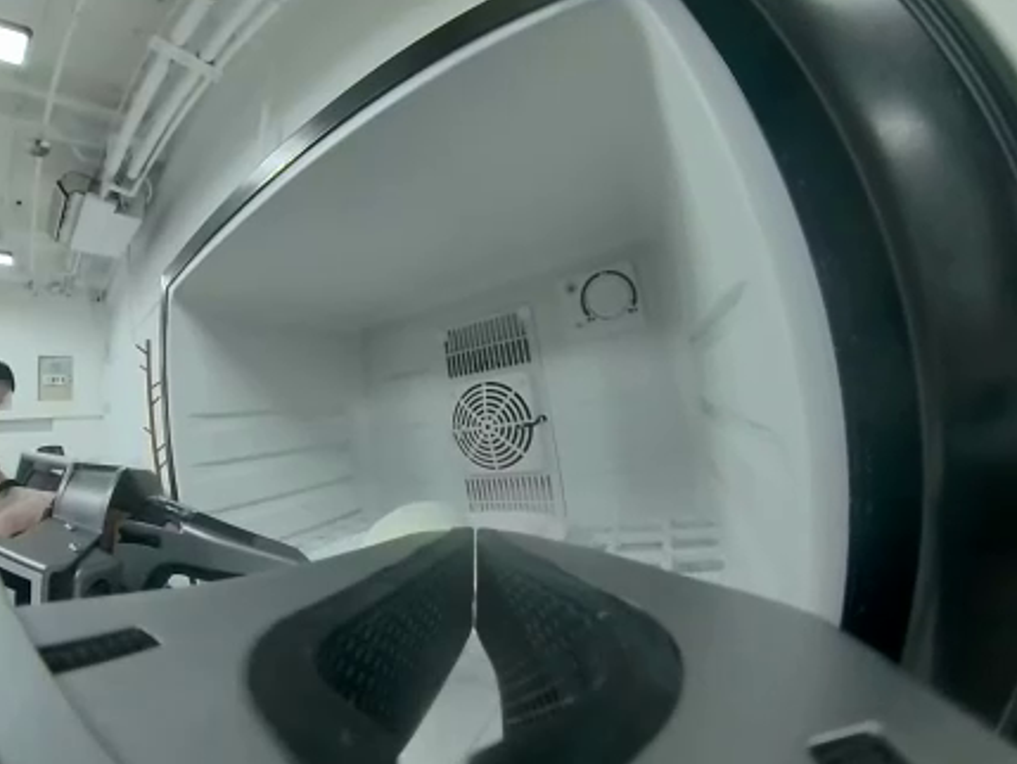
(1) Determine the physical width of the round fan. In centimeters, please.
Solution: 7.6 cm
